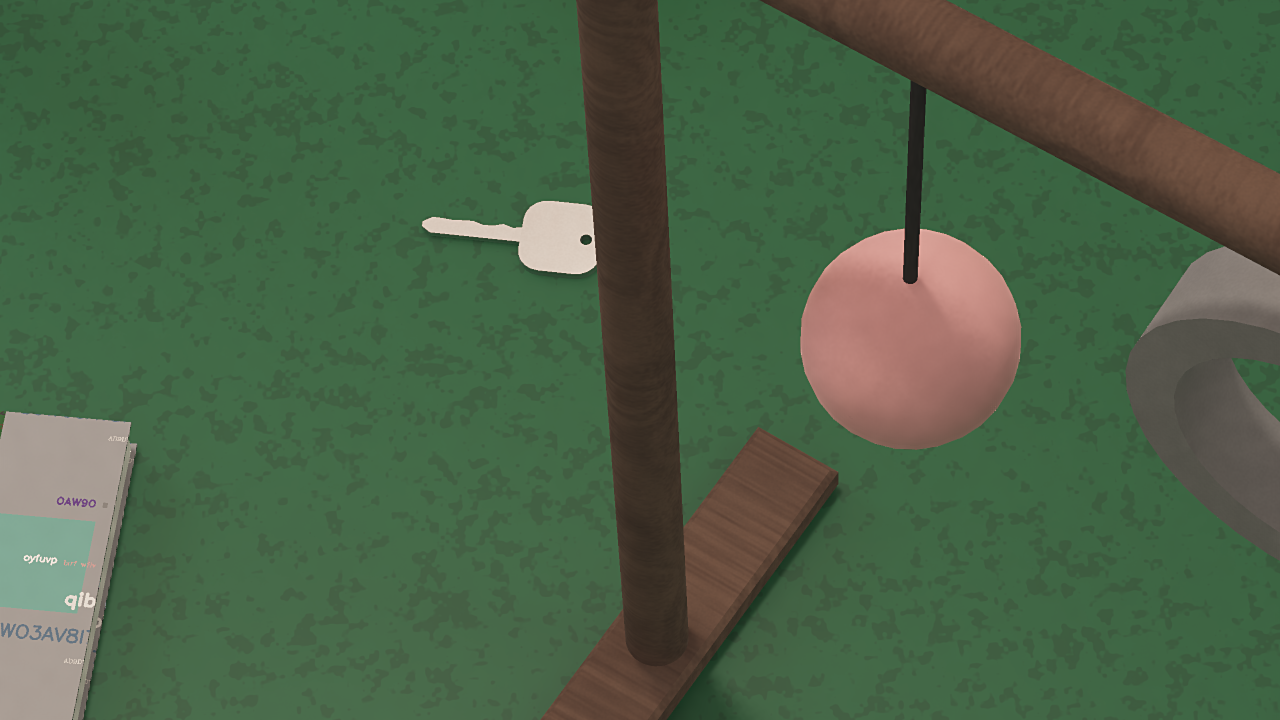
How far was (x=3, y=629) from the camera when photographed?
52.62 inches

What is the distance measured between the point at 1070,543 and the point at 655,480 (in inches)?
7.37

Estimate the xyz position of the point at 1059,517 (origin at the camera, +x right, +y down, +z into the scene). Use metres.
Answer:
(0.132, 0.049, 1.362)

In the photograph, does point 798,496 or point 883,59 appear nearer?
point 883,59

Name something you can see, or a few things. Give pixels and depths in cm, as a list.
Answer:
- ball (910, 341): 105.3 cm

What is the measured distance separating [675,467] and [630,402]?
0.156 feet

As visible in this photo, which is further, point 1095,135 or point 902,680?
point 902,680

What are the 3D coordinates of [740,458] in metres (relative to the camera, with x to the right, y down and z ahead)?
(0.032, 0.031, 1.362)

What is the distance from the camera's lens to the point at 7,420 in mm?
1374

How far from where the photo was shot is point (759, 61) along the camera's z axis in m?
1.452

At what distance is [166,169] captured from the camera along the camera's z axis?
4.716 feet

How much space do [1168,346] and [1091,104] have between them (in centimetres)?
8.5

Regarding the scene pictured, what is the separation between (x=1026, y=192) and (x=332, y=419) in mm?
240

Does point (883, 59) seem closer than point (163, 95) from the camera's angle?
Yes

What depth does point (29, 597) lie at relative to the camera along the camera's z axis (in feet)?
4.403

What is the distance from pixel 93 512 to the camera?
4.450 ft

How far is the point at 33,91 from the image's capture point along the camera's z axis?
145.5cm

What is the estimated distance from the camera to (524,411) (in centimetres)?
138.7
